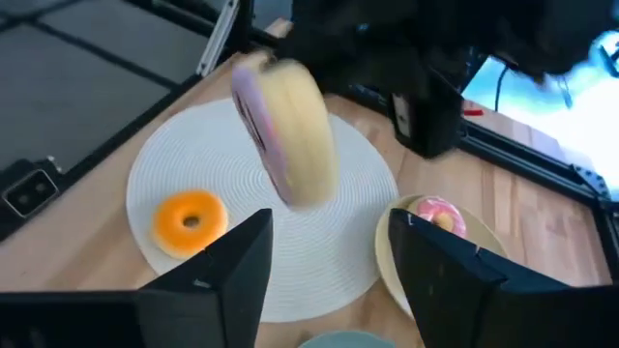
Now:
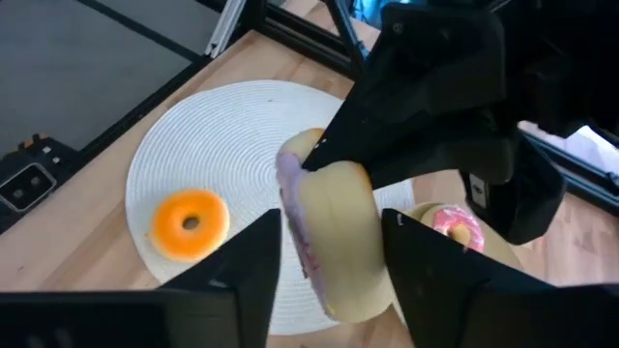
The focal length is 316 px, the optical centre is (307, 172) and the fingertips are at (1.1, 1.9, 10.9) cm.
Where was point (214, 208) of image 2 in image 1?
[213, 206]
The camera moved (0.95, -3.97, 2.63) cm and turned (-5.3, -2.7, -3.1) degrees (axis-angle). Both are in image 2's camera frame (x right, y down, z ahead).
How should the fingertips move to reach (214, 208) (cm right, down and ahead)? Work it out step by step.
In image 1: (213, 206)
Lens distortion: small
With the camera's turn undone = (213, 206) rotated by (5.3, 2.7, 3.1) degrees = (229, 172)
Shift in y = 172 - 208 = -36 px
Pixels from centre = 172 - 172 = 0 px
Depth = (focal length * move down - pixels from centre * move ahead) / shift = (316 * (-3.97) - 0 * 2.63) / (-36) = (-1254.52 - 0) / (-36) = -1254.52 / (-36) = 34.8 cm
Right of the camera = (x - centre x) * depth / focal length = (214 - 307) * 34.8 / 316 = -10.2 cm
Down from the camera = (y - centre y) * depth / focal length = (208 - 172) * 34.8 / 316 = 4.0 cm
Offset = (right, down, depth) - fingertips = (-10.2, 4.0, 34.8) - (1.1, 1.9, 10.9) = (-11.3, 2.1, 23.9) cm
Is that point where the fingertips would close? no
